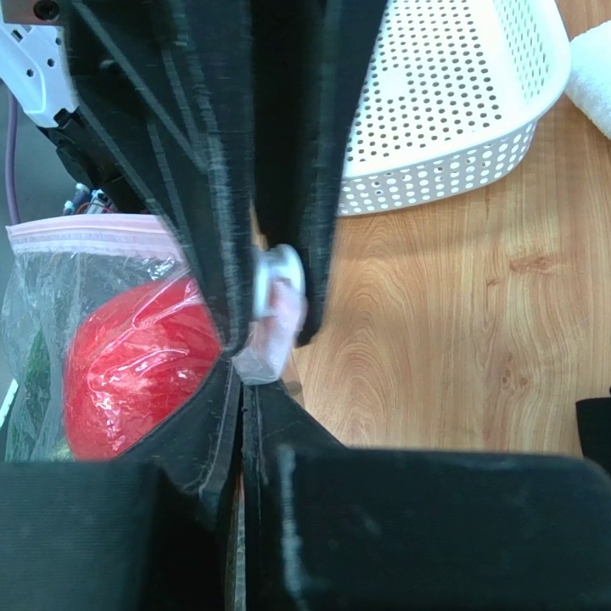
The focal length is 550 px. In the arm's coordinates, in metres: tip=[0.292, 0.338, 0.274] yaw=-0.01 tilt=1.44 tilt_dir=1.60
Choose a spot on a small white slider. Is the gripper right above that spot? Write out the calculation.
Small white slider: at (278, 274)
Going straight down, the gripper lands at: (370, 523)
Gap right in the image ≈ 0.022 m, ignoring height (the point only appears left of the landing spot because of the viewpoint)
Gap up in the image ≈ 0.000 m
Image right, in the arm's axes = (cos(yaw), sin(yaw)) = (cos(-0.01), sin(-0.01)) = (1.000, -0.010)
Image up, in the arm's axes = (-sin(yaw), cos(yaw)) = (0.010, 1.000)
Move = gap right · image right + gap up · image up = 0.022 · (1.000, -0.010) + 0.000 · (0.010, 1.000) = (0.022, 0.000) m
New position = tip + move = (0.292, 0.338) + (0.022, 0.000) = (0.314, 0.338) m
Distance to move = √(0.022² + 0.000²) = 0.022 m
Lined up (within 0.02 m)? 0.022 ≥ 0.02, so no
